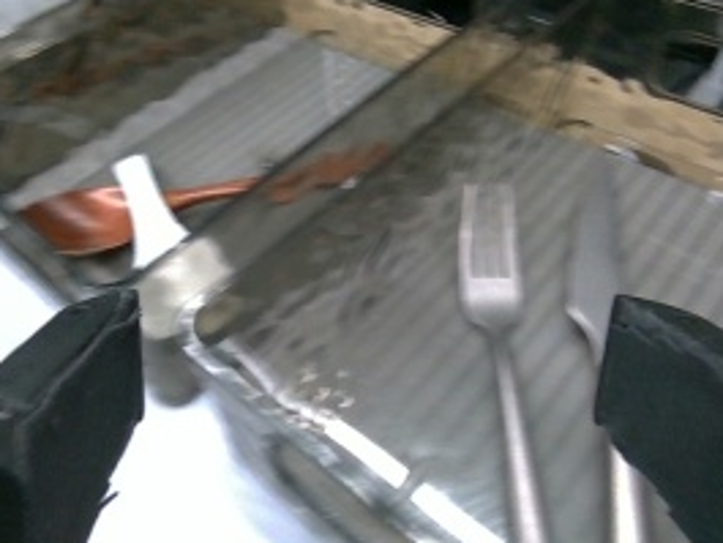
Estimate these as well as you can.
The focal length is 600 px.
camera to the metal fork at x=489, y=271 distance pls
A. 914 millimeters B. 141 millimeters C. 263 millimeters D. 491 millimeters

C. 263 millimeters

Distance of point x=334, y=55 from the lens?
A. 386 millimeters B. 260 millimeters C. 118 millimeters D. 175 millimeters

A. 386 millimeters

Measure how far the metal fork at x=489, y=271 and the brown spoon at x=91, y=219 are from each other.
A. 183 millimeters B. 348 millimeters C. 96 millimeters

A. 183 millimeters

From where the camera stands, is point x=443, y=15 or the brown spoon at x=91, y=219 closer?
A. the brown spoon at x=91, y=219 B. point x=443, y=15

A. the brown spoon at x=91, y=219

